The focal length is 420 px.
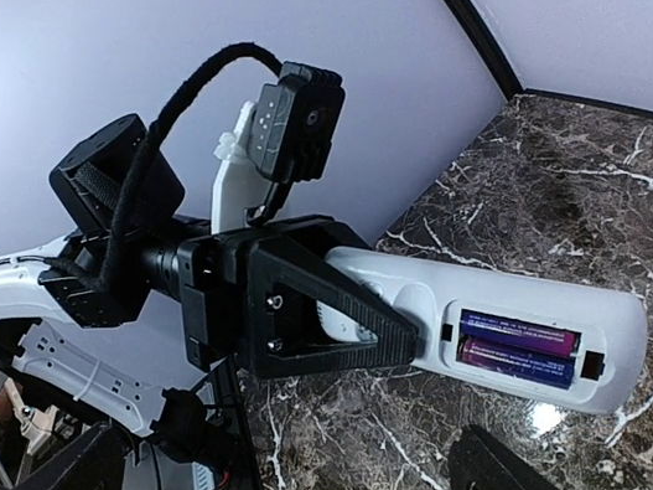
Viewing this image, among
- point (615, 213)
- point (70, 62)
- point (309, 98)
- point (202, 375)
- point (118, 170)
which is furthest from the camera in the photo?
point (202, 375)

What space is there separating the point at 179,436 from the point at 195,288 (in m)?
0.388

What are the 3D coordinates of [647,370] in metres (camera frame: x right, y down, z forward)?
(0.286, 0.110, 0.292)

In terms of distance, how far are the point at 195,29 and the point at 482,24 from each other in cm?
47.9

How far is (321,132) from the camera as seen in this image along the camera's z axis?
19.3 centimetres

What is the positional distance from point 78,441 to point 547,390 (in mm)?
142

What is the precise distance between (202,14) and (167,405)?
53.7 cm

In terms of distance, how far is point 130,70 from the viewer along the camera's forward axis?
0.520 meters

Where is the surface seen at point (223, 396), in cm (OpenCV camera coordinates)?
(-16.9, 25.5, 66.8)

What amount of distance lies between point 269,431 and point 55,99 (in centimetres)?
56.8

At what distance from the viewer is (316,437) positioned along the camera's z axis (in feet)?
1.644

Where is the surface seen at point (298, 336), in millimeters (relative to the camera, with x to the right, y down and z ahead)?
(-13, 43, 194)

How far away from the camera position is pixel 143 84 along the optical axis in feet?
1.754

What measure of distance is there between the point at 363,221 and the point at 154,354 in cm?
44.4

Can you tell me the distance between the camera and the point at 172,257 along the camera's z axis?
24.0cm

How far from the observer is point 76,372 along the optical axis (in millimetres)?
423

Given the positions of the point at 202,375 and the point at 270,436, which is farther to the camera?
the point at 202,375

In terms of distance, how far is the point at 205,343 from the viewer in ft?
0.614

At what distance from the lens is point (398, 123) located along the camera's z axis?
68.6 cm

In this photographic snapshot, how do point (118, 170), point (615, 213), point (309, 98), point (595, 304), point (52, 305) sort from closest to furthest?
point (595, 304) < point (309, 98) < point (118, 170) < point (52, 305) < point (615, 213)

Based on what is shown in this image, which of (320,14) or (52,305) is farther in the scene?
(320,14)

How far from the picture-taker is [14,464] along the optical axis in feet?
8.283
